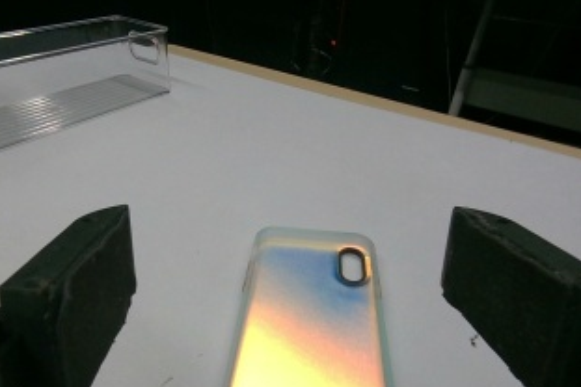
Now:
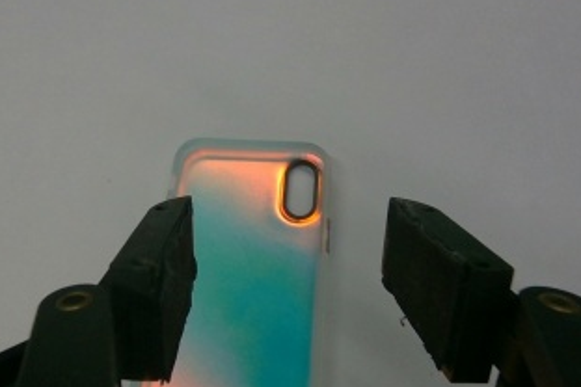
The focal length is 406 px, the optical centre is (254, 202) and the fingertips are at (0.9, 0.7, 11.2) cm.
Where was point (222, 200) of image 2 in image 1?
[289, 269]
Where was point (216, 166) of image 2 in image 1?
[284, 247]
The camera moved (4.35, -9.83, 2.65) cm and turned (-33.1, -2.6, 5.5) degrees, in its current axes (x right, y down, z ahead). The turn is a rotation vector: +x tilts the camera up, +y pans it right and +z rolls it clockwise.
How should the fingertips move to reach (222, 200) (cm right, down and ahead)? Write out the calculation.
In image 1: (289, 269)
Lens distortion: small
Without the rotation = (289, 269) rotated by (33.1, 2.6, -5.5) degrees = (306, 18)
Disparity in y = 18 − 200 = -182 px
Pixels from centre = 18 − 202 = -184 px
Depth = (focal length × move down − pixels from centre × move ahead) / disparity = (406 × (-9.83) − (-184) × 2.65) / (-182) = (-3990.98 − (-487.6)) / (-182) = -3503.38 / (-182) = 19.2 cm
Right of the camera = (x − centre x) × depth / focal length = (222 − 254) × 19.2 / 406 = -1.5 cm
Down from the camera = (y − centre y) × depth / focal length = (200 − 202) × 19.2 / 406 = -0.1 cm
Offset = (right, down, depth) − fingertips = (-1.5, -0.1, 19.2) − (0.9, 0.7, 11.2) = (-2.4, -0.8, 8.0) cm
Between the fingers? no
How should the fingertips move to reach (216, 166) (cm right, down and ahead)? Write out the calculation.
In image 1: (284, 247)
Lens distortion: small
Without the rotation = (284, 247) rotated by (33.1, 2.6, -5.5) degrees = (300, -8)
Disparity in y = -8 − 166 = -174 px
Pixels from centre = -8 − 202 = -210 px
Depth = (focal length × move down − pixels from centre × move ahead) / disparity = (406 × (-9.83) − (-210) × 2.65) / (-174) = (-3990.98 − (-556.5)) / (-174) = -3434.48 / (-174) = 19.7 cm
Right of the camera = (x − centre x) × depth / focal length = (216 − 254) × 19.7 / 406 = -1.8 cm
Down from the camera = (y − centre y) × depth / focal length = (166 − 202) × 19.7 / 406 = -1.7 cm
Offset = (right, down, depth) − fingertips = (-1.8, -1.7, 19.7) − (0.9, 0.7, 11.2) = (-2.7, -2.4, 8.5) cm
Between the fingers? no
